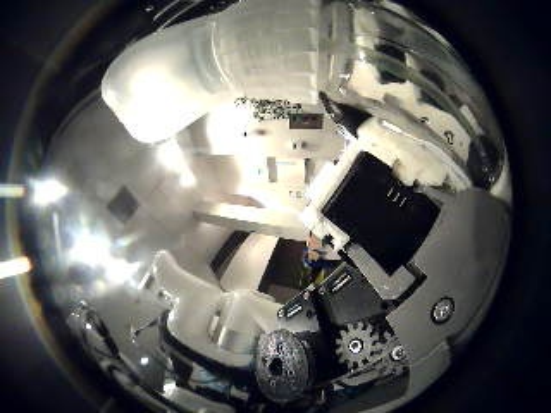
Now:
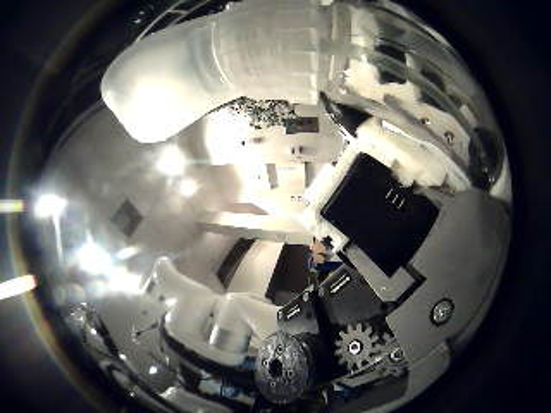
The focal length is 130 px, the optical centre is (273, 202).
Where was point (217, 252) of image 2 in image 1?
[213, 243]
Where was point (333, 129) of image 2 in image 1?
[335, 127]
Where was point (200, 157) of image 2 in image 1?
[200, 145]
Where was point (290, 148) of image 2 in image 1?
[291, 143]
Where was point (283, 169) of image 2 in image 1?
[283, 163]
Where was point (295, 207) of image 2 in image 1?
[293, 202]
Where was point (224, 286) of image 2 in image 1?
[217, 277]
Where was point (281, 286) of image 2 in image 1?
[273, 279]
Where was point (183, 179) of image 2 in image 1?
[181, 168]
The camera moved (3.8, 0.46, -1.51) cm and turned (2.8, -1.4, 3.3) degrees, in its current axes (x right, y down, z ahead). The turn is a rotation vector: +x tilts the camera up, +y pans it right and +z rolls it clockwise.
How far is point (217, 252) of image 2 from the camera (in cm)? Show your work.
In image 1: (213, 243)
Lens distortion: too large to triangulate
Depth by eye ≈ 419.0 cm
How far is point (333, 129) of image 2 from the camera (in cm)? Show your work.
In image 1: (335, 127)
Lens distortion: too large to triangulate
Depth by eye ≈ 218.6 cm
